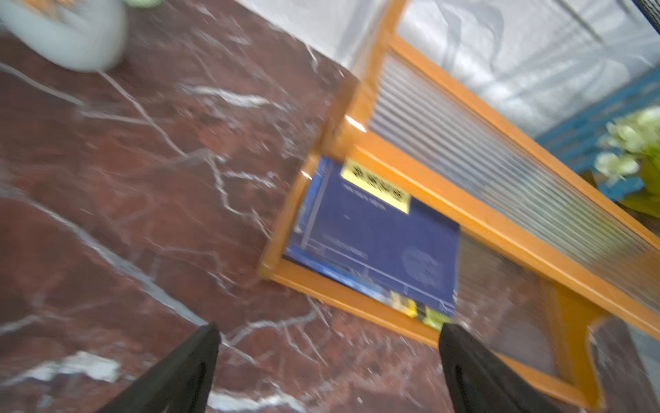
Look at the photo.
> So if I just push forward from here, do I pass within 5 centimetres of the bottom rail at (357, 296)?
no
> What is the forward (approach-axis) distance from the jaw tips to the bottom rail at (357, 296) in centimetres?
around 11.1 centimetres
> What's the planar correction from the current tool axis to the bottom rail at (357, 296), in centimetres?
3.0 centimetres to the right, 9.9 centimetres down
